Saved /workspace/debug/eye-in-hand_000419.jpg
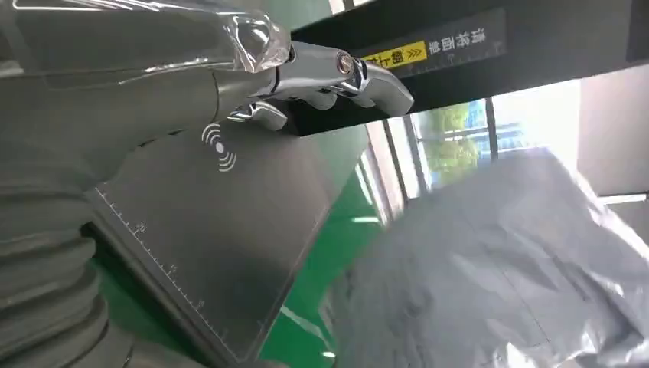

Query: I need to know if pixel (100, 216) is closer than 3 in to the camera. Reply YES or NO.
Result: NO
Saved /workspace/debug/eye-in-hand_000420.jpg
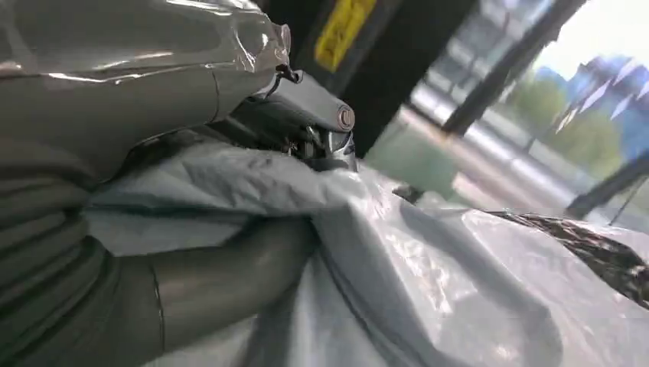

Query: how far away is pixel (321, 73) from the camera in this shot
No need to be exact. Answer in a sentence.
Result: The distance from the camera to pixel (321, 73) is 8 in.
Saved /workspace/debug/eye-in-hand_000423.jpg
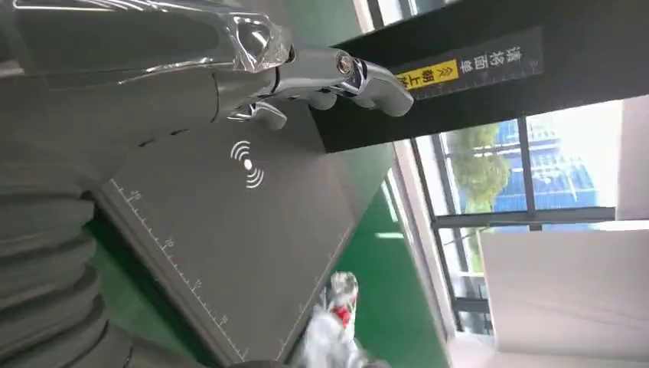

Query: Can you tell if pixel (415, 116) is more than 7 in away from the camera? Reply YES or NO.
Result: YES
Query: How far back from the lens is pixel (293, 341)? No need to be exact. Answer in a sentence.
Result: In this image, the depth of pixel (293, 341) is roughly 14 in.
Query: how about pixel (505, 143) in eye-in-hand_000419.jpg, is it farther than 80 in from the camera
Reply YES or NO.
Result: NO
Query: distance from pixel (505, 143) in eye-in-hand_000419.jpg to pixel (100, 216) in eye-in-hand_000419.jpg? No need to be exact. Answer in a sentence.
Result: Going straight from pixel (505, 143) in eye-in-hand_000419.jpg to pixel (100, 216) in eye-in-hand_000419.jpg covers 61 in.
